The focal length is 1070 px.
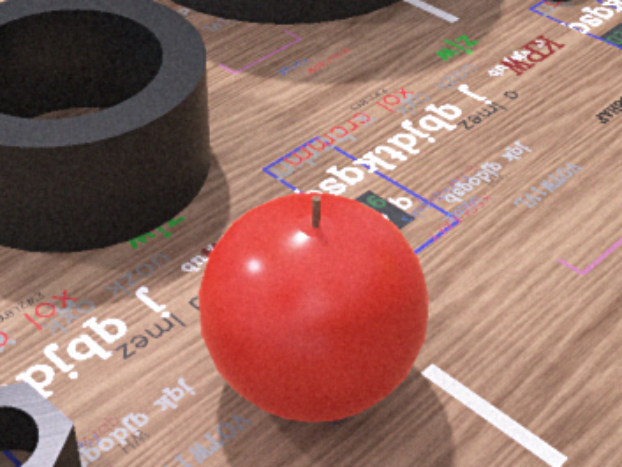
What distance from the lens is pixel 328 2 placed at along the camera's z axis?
1.652 ft

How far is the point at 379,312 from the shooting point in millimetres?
295

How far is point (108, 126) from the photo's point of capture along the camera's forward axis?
0.36m

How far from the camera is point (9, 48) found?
0.42m

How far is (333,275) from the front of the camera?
0.961 feet

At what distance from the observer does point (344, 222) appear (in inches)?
12.02

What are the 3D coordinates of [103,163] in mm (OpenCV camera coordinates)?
(-71, -24, 363)

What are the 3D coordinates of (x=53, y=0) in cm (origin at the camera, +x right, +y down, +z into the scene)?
(-10.5, -9.5, 42.6)

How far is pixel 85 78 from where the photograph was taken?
443 mm

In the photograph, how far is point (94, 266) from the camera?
1.246 ft

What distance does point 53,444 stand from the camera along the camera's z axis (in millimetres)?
297
